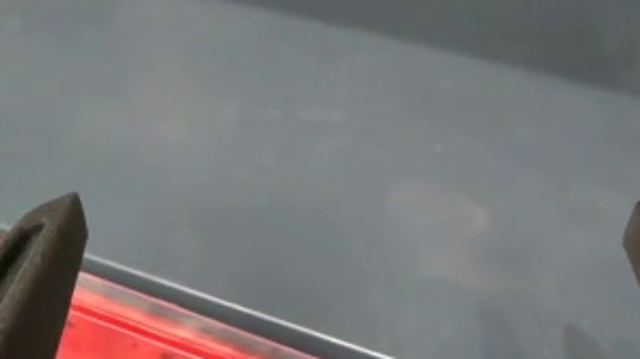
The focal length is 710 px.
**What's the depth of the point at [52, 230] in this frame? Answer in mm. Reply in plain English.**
Measured from the camera, the point at [52, 230] is 107 mm away.

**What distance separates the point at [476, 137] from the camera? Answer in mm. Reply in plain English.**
The camera is separated from the point at [476, 137] by 231 mm.

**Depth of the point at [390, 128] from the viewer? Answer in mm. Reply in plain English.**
The distance from the camera to the point at [390, 128] is 232 mm.

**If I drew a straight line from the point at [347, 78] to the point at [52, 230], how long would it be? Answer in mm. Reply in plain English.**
The Euclidean distance from the point at [347, 78] to the point at [52, 230] measures 157 mm.

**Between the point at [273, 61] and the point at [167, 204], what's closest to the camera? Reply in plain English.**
Looking at the point at [273, 61] and the point at [167, 204], the camera sits closer to the point at [167, 204].

